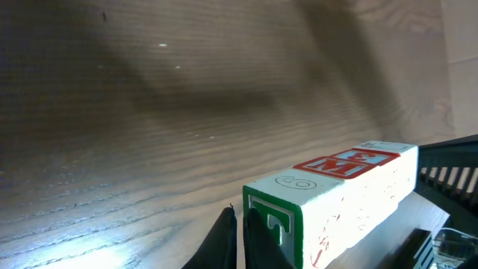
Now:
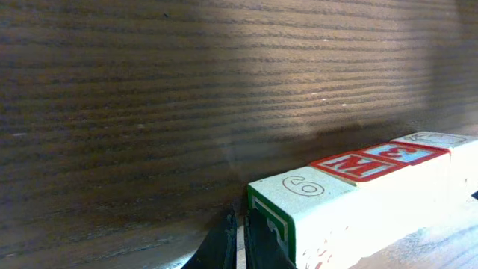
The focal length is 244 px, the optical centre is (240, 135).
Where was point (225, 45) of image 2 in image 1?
[127, 111]
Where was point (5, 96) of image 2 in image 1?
out of view
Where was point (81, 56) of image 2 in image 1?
[38, 126]
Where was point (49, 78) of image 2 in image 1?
[19, 139]
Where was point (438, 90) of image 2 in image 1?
[282, 121]
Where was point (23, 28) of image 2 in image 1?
[4, 115]
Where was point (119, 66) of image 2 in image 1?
[61, 129]
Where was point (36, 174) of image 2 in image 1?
[9, 194]
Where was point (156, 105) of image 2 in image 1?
[85, 149]
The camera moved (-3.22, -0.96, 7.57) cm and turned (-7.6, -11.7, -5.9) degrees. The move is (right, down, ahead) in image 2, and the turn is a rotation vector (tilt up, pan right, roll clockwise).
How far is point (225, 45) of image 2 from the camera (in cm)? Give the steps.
Match in image 1: (127, 111)
Lens distortion: small
Corrected for the turn = (127, 111) rotated by (7.6, 11.7, 5.9) degrees = (186, 72)
Shift in x = 186 - 225 = -39 px
Pixels from centre = 186 - 240 = -54 px
Depth = (focal length * move right - pixels from centre * move ahead) / shift = (244 * (-3.22) - (-54) * 7.57) / (-39) = (-785.68 - (-408.78)) / (-39) = -376.9 / (-39) = 9.7 cm
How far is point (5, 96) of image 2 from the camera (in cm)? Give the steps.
Match in image 1: out of view, so can't triangulate
Depth: about 6.4 cm
